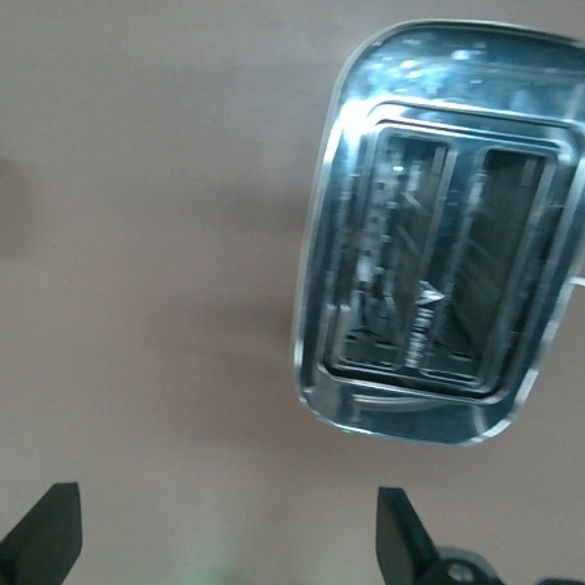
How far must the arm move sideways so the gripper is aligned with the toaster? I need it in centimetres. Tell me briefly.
12.2 cm right or so.
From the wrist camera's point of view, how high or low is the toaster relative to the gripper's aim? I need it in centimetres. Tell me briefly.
Roughly 9.0 cm up.
